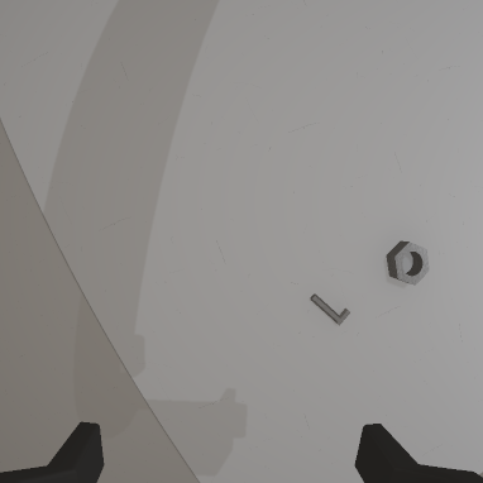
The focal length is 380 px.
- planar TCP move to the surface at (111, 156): 86 mm to the left / 130 mm up
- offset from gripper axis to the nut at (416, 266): 169 mm to the right / 42 mm up
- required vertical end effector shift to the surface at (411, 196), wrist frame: 102 mm up
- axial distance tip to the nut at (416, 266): 184 mm
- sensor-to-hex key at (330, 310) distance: 303 mm
